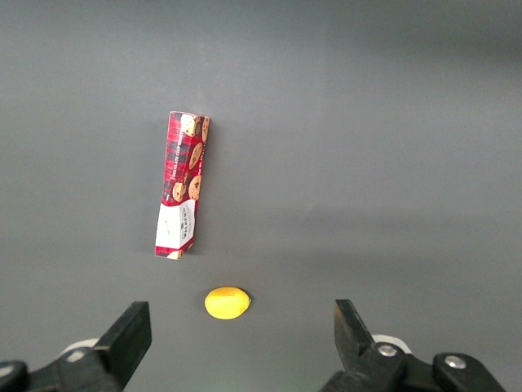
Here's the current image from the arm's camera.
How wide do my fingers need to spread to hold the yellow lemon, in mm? 56 mm
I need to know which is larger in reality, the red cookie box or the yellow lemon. the red cookie box
